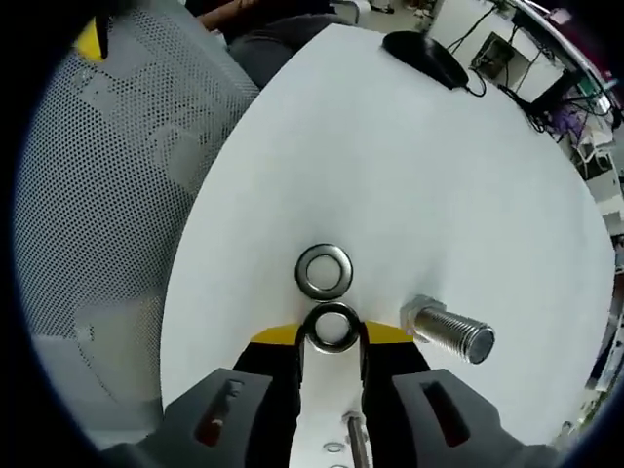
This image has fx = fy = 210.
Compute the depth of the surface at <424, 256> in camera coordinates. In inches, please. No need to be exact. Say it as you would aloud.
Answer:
five inches
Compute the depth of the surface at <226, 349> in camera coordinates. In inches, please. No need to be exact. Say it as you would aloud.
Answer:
five inches
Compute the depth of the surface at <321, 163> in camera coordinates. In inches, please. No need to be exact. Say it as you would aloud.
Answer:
six inches
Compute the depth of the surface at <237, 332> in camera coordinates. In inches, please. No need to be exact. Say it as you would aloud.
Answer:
five inches
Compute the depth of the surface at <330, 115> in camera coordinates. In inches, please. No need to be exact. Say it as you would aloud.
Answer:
six inches
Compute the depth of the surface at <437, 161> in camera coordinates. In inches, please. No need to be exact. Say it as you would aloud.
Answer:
six inches
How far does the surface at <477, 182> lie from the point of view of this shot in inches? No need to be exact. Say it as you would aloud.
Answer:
six inches
